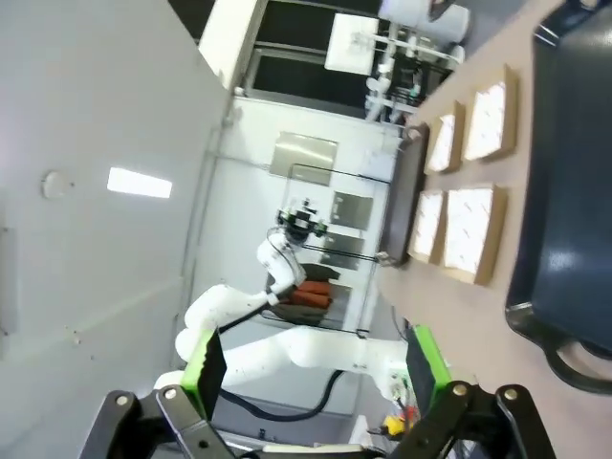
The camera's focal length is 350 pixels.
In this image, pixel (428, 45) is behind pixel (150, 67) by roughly 0.6 metres.
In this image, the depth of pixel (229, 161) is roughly 4.5 metres.
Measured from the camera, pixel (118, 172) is 2.4 metres away.
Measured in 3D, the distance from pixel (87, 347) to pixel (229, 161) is 3.0 metres.
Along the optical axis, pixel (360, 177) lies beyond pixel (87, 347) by 2.1 metres.
